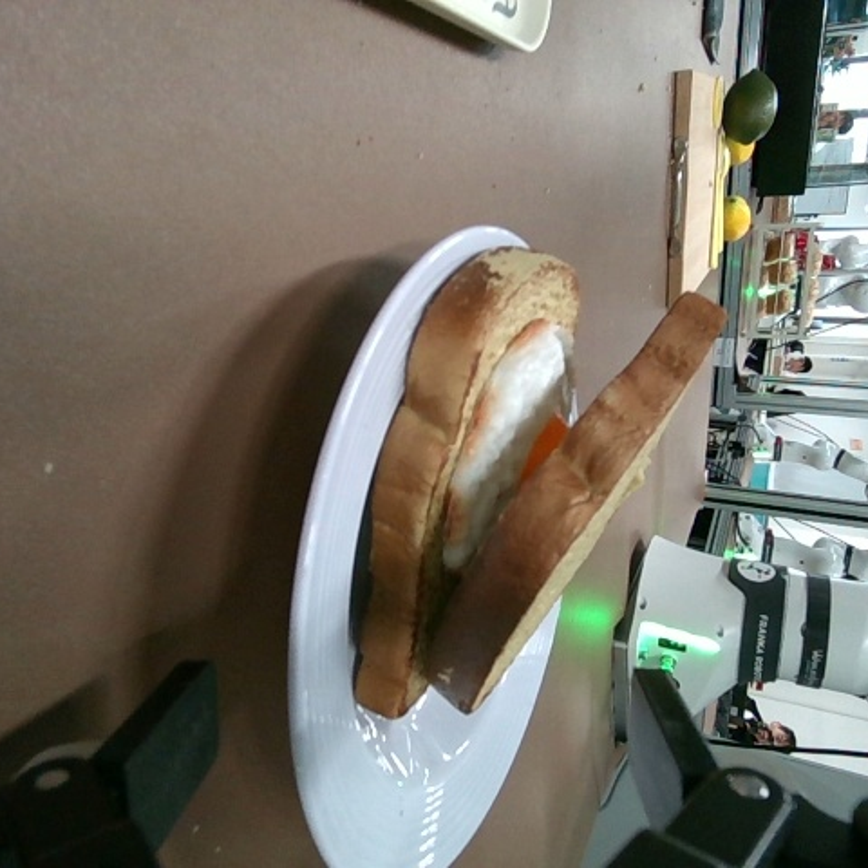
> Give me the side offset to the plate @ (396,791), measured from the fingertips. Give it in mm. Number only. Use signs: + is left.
+13
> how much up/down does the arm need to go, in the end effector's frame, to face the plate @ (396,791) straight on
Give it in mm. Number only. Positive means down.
+53
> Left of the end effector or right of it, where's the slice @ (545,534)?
right
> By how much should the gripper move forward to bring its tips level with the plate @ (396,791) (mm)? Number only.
52
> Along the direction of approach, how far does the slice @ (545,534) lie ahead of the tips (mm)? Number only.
19
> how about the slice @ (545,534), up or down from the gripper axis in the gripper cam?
up
